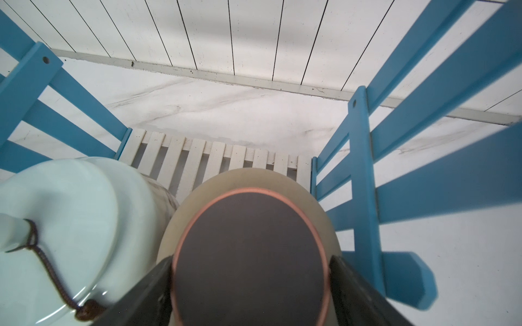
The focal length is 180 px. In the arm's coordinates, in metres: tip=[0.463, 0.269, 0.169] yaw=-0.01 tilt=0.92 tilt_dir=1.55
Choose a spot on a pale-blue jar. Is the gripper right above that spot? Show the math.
Pale-blue jar: pixel (70, 211)
Where the gripper would land: (255, 267)
Gap right in the image ≈ -0.118 m
Gap up in the image ≈ 0.028 m
Image right, in the arm's axes = (cos(yaw), sin(yaw)) = (cos(-0.01), sin(-0.01)) = (1.000, -0.010)
Image up, in the arm's axes = (-sin(yaw), cos(yaw)) = (0.010, 1.000)
Move = gap right × image right + gap up × image up = -0.118 × (1.000, -0.010) + 0.028 × (0.010, 1.000) = (-0.118, 0.029) m
Target = tip + move = (0.463, 0.269) + (-0.118, 0.029) = (0.345, 0.298) m
Length of the move = √((-0.118)² + 0.029²) = 0.122 m
Lined up (within 0.02 m)? 0.122 ≥ 0.02, so no
